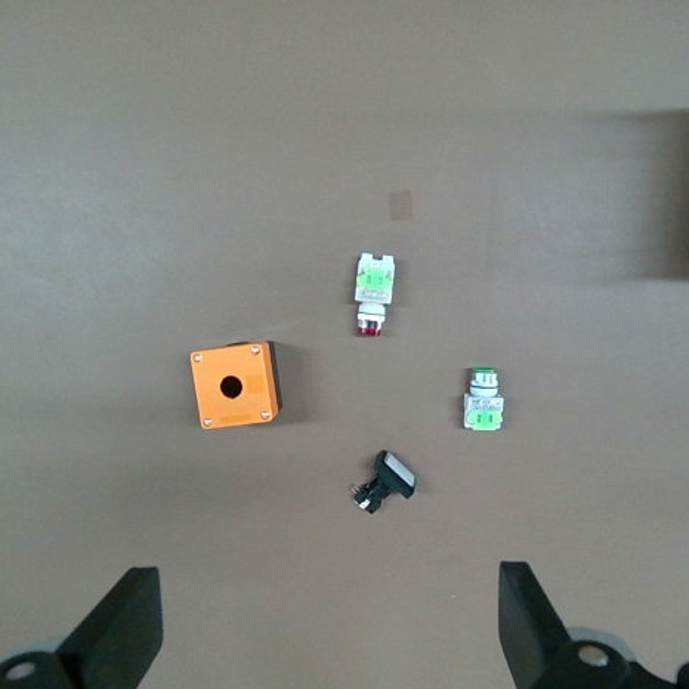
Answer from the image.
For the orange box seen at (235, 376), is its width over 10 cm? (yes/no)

no

